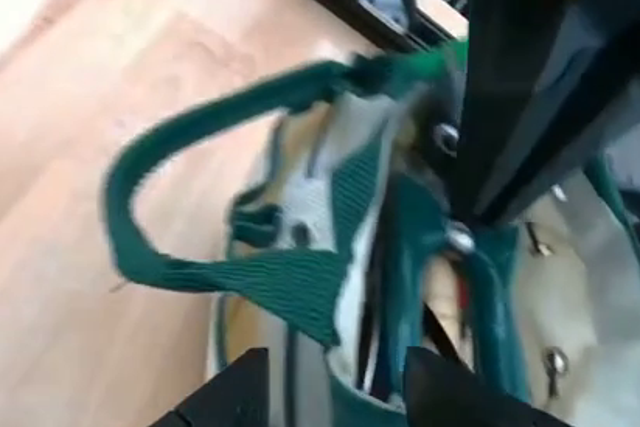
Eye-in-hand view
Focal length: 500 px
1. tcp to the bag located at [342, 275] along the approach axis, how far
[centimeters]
1.1 cm
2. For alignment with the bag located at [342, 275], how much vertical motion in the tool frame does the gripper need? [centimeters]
Up 1.7 cm
